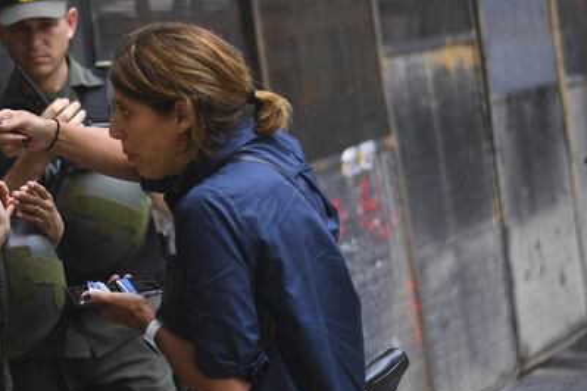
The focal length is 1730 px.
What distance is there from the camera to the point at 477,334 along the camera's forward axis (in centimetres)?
890

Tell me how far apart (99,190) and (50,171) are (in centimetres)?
16

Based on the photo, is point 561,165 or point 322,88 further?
point 561,165

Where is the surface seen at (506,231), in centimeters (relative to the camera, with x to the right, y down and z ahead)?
(116, 20, 950)

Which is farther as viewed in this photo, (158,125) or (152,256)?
(152,256)

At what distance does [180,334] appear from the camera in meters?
3.51

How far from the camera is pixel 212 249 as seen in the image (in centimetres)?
334

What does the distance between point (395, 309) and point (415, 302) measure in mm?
290

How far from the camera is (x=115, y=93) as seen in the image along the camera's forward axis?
3.51 m

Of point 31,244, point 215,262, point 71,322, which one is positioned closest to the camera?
point 215,262

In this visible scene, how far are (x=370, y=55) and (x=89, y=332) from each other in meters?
3.38

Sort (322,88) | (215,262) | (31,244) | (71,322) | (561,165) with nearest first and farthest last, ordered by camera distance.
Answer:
1. (215,262)
2. (31,244)
3. (71,322)
4. (322,88)
5. (561,165)

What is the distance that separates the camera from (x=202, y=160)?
11.5ft

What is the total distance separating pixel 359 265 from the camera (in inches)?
298

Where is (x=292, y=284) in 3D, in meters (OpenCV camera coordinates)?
(0.00, 0.17, 3.39)

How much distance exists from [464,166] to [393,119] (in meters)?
0.94

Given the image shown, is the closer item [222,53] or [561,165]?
[222,53]

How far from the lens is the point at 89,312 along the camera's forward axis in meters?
5.06

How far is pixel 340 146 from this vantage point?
25.0 feet

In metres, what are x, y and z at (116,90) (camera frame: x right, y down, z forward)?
(-0.36, -0.21, 3.50)

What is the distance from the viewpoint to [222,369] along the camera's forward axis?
3.35m

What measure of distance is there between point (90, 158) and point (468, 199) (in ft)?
15.9

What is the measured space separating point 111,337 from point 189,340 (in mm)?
1636
